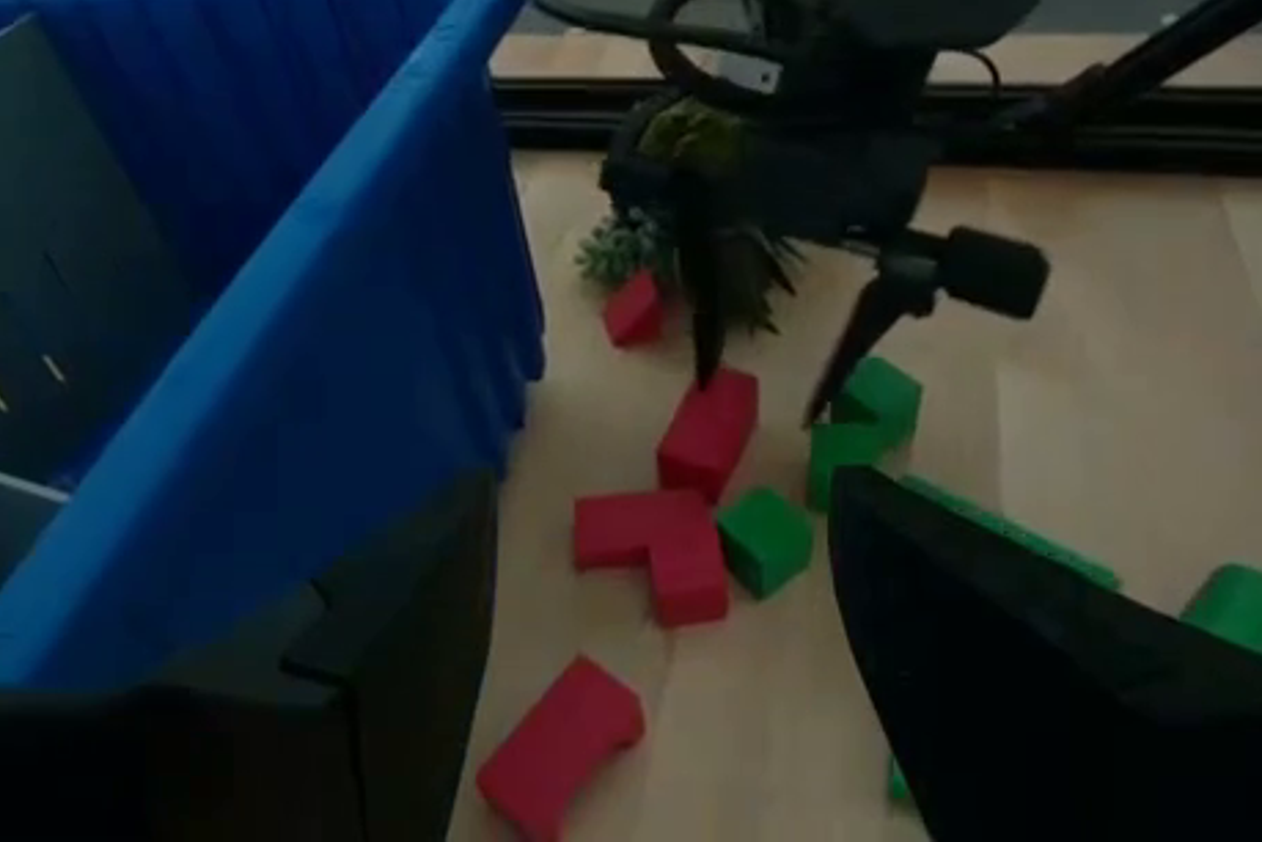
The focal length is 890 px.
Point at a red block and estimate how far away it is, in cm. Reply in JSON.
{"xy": [581, 722], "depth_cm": 32.3}
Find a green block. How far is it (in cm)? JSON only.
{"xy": [765, 526], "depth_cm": 37.8}
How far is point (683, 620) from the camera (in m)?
0.373
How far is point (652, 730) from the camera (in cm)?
34.6
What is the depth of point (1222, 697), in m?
0.057
